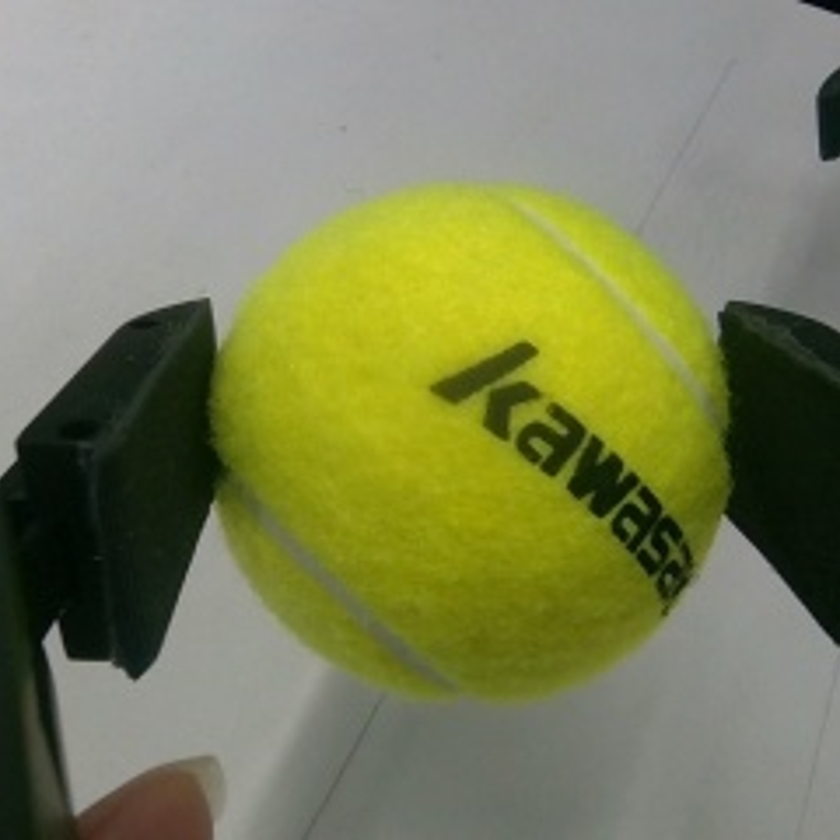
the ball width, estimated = 5.3 cm
